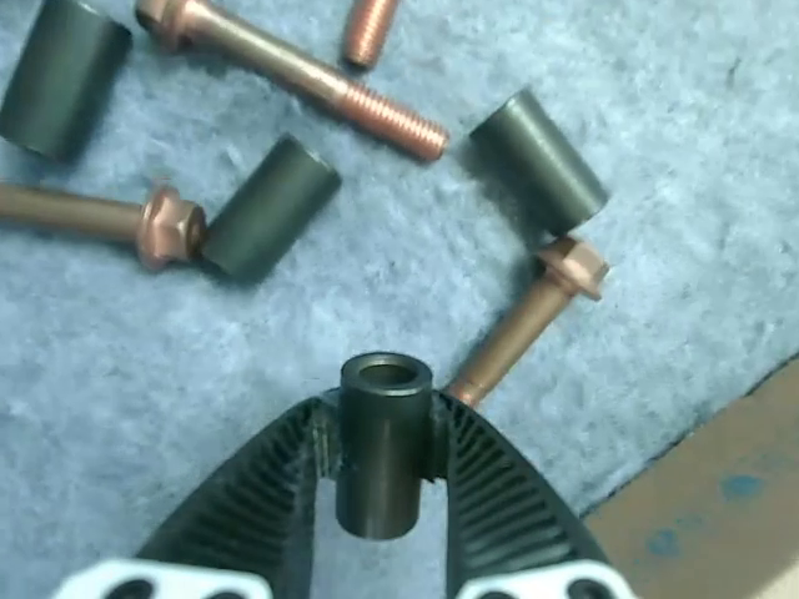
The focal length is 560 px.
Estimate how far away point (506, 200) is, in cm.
14.8
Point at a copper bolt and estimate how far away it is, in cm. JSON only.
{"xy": [576, 271], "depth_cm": 13.6}
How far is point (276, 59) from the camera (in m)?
0.129
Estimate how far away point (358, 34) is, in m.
0.134
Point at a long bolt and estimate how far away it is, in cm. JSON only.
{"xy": [370, 19], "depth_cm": 13.3}
